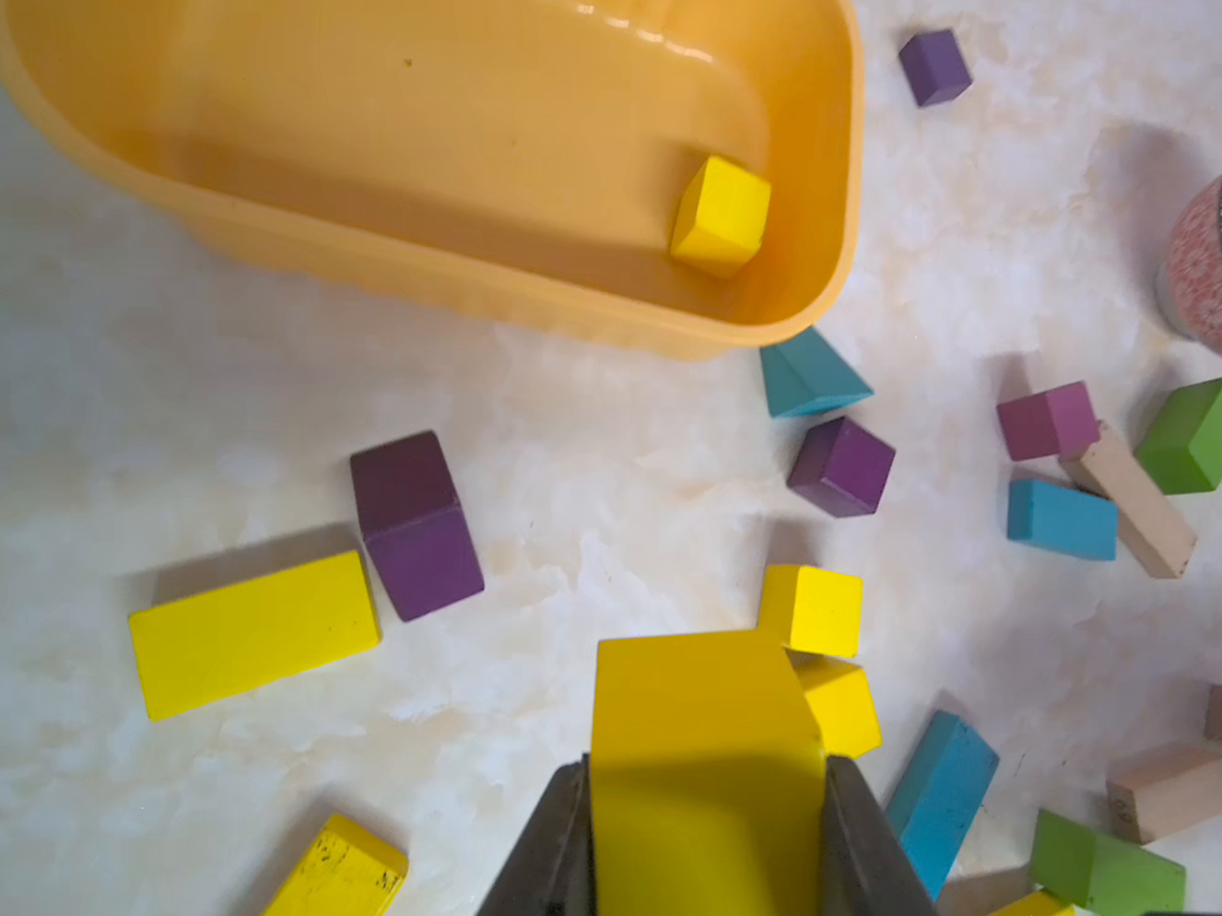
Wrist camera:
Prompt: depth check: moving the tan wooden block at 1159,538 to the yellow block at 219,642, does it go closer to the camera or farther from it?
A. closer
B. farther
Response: A

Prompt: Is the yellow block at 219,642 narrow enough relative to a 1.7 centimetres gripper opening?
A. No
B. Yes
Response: A

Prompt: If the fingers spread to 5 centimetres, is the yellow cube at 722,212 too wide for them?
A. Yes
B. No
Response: B

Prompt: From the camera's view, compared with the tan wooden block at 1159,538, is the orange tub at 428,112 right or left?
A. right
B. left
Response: B

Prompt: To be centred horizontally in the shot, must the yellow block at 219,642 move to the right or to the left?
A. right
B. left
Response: A

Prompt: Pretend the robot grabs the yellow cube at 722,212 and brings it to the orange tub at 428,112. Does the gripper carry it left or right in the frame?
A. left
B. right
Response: A

